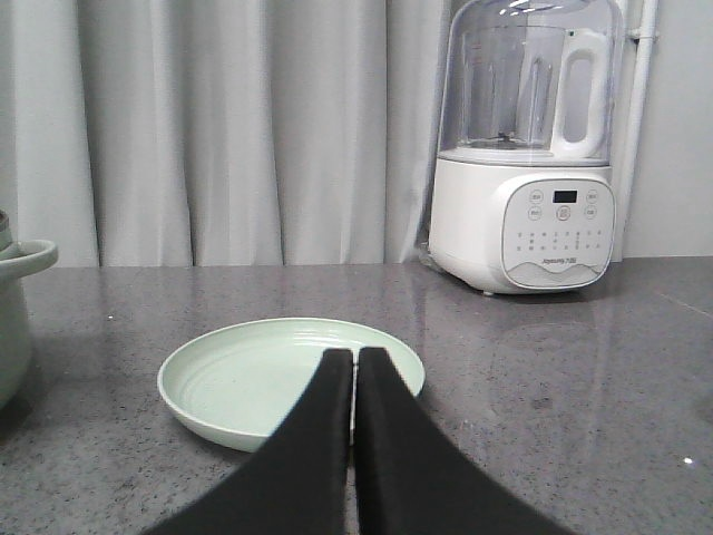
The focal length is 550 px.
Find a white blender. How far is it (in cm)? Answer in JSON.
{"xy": [524, 206], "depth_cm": 64.5}
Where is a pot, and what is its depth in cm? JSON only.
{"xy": [36, 255], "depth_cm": 34.6}
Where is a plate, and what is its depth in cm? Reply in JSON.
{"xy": [231, 383], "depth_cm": 44.1}
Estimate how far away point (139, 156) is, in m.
0.769
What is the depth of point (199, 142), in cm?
77.8
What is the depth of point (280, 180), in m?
0.810
